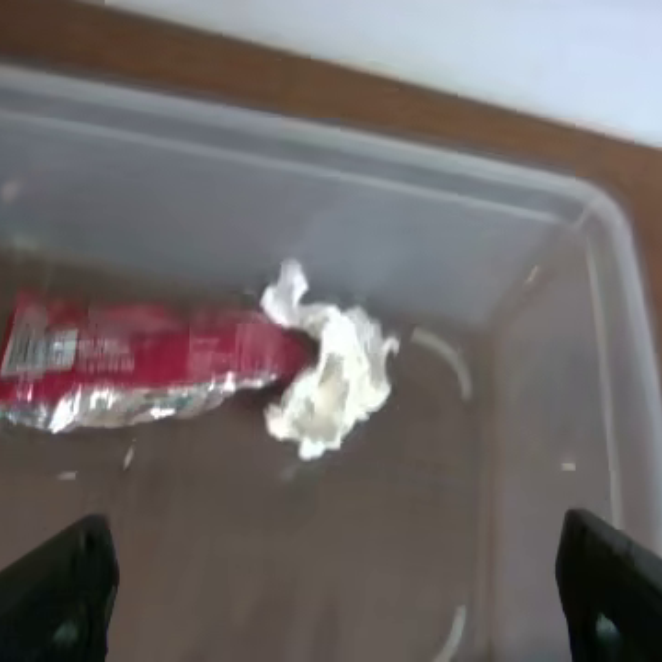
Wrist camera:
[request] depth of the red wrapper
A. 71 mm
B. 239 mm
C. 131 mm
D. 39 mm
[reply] B.
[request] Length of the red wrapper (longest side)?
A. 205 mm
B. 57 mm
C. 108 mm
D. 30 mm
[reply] C.
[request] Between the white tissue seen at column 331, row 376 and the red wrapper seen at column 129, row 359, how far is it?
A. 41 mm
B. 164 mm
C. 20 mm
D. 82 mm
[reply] D.
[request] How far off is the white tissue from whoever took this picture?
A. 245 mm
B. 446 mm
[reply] A.
